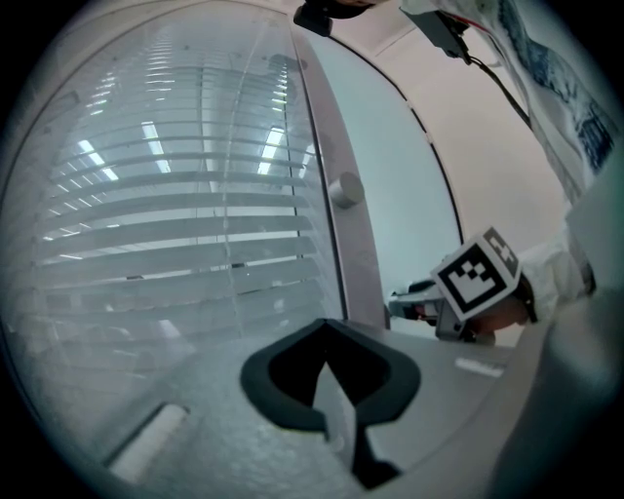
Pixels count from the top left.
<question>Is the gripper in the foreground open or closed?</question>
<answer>The gripper looks closed.</answer>
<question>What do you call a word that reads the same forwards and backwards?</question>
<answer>A palindrome</answer>
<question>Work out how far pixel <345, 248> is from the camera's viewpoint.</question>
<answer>It's 5.0 inches away.</answer>
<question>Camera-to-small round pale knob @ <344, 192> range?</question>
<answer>4.7 inches, roughly.</answer>
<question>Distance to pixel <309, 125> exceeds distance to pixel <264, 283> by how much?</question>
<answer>Pixel <309, 125> sits 0.8 inches further back.</answer>
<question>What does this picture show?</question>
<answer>A fisheye view from a gripper's camera shows a glass panel with horizontal blinds, a pale round knob on its frame, and a cube with black-and-white markers on the right.</answer>
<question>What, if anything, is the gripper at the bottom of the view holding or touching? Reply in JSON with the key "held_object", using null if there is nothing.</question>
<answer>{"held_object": null}</answer>
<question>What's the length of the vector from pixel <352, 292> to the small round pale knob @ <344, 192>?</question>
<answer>Around 3.5 inches.</answer>
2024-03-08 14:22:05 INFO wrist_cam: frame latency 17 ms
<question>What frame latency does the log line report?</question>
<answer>17 ms</answer>
